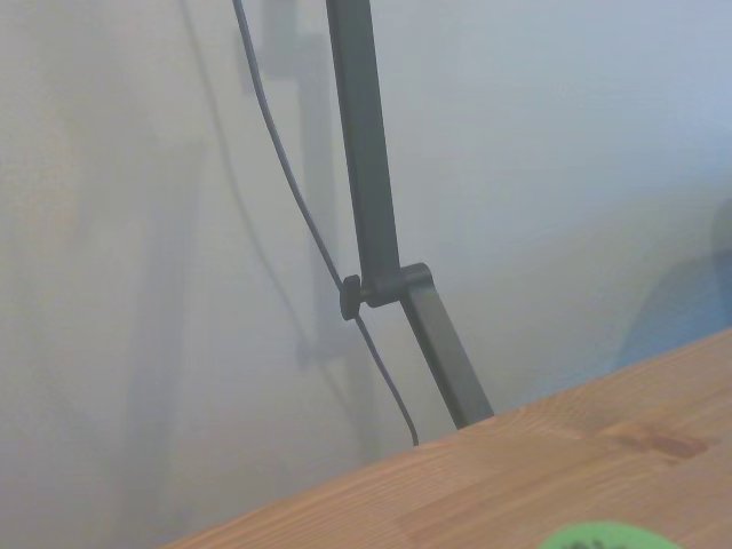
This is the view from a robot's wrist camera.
Which one is more distant from the lens: the spot at (x=392, y=86) or the spot at (x=684, y=325)?
a: the spot at (x=392, y=86) b: the spot at (x=684, y=325)
b
Which one is more distant from the lens: the spot at (x=340, y=486) or the spot at (x=98, y=469)?
a: the spot at (x=340, y=486) b: the spot at (x=98, y=469)
b
Which one is more distant from the lens: the spot at (x=89, y=333) or the spot at (x=542, y=97)?
a: the spot at (x=542, y=97) b: the spot at (x=89, y=333)
a
